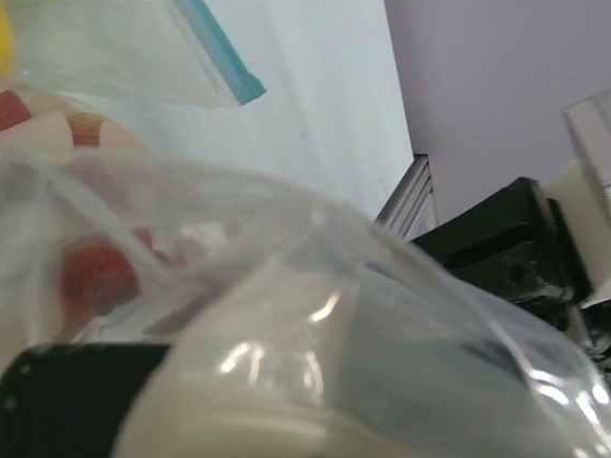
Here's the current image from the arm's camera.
Say the depth of point <259, 114>. 39.4 centimeters
So how far is point <290, 67> from point <189, 157>? 17.5 centimeters
What distance separates point <256, 84> from the camera? 22.9 centimeters
how far away is point <521, 2> from the camera in this shot 55.3 centimeters
